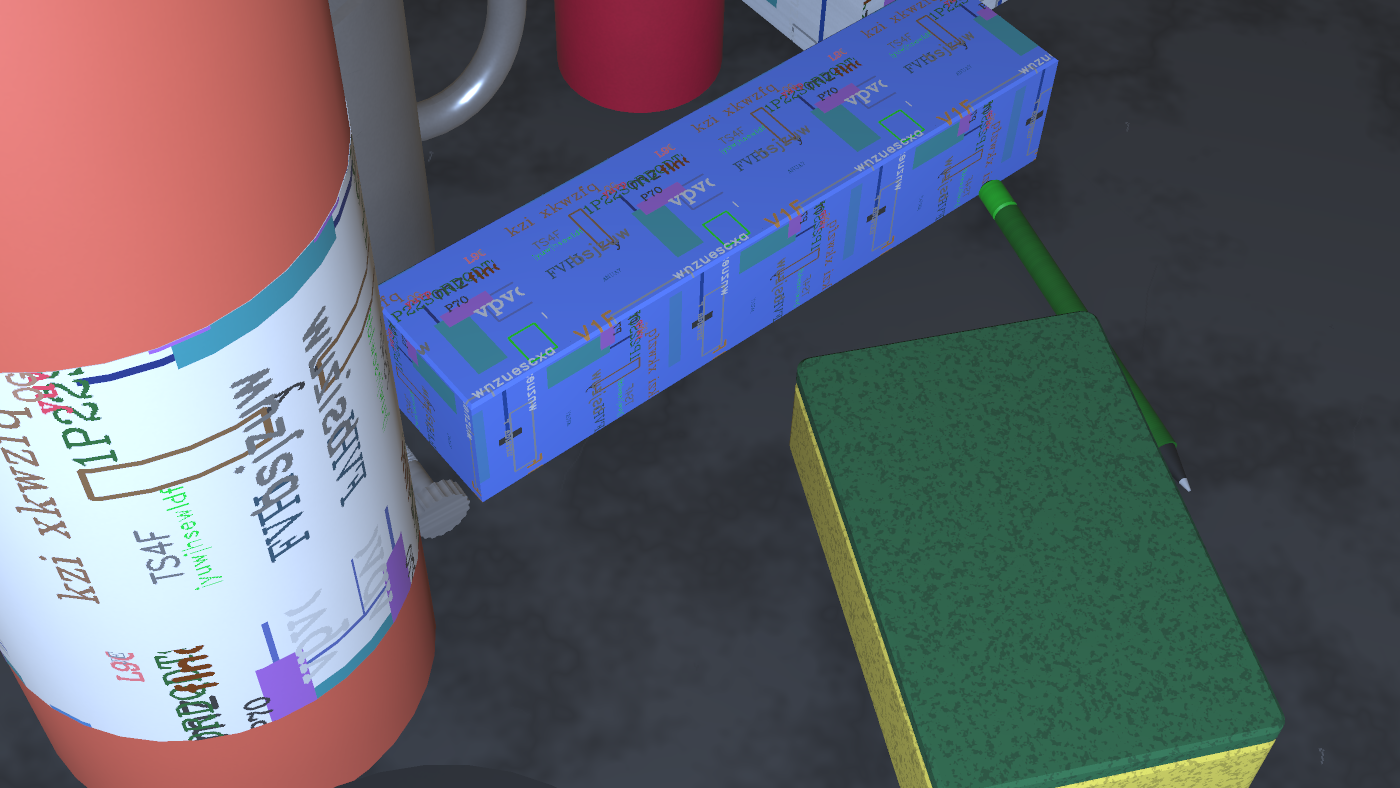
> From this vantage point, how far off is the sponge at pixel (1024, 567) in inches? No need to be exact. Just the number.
16
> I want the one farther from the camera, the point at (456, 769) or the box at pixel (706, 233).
box at pixel (706, 233)
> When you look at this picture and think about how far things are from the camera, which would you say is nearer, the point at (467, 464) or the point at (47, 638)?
point at (47, 638)
